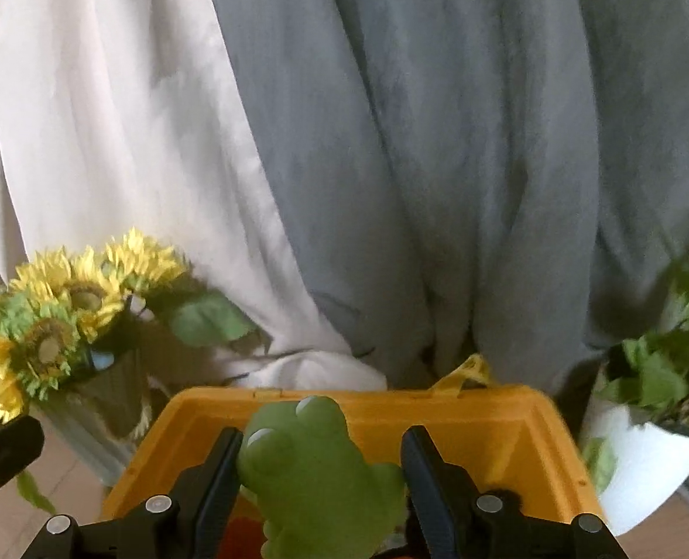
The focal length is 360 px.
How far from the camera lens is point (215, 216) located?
1.120 ft

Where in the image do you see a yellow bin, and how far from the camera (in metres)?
(540, 433), 0.208 metres

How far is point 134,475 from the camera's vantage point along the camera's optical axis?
0.174 meters

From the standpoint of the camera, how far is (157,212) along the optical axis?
0.343 metres

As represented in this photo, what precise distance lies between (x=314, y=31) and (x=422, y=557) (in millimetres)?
376

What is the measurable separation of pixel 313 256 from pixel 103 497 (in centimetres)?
38.1

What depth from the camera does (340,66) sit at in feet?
0.827

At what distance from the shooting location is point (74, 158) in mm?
321

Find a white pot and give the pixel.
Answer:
(645, 462)

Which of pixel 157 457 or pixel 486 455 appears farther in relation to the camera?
pixel 486 455

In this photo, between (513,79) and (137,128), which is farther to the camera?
(137,128)

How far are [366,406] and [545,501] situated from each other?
144 mm

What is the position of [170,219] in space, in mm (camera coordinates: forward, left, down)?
(339, 176, -67)

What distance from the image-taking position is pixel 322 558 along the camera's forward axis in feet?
0.279

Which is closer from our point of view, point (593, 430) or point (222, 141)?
point (593, 430)

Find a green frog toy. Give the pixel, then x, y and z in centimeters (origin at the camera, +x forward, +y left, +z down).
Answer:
[318,492], at (8.7, 0.7, 5.8)

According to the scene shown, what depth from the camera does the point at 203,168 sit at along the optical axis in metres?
0.330

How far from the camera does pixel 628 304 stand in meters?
0.308

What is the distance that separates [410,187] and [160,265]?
0.759 ft

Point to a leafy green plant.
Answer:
(681, 357)

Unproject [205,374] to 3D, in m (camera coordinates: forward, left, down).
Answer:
(0.432, 0.181, 0.120)
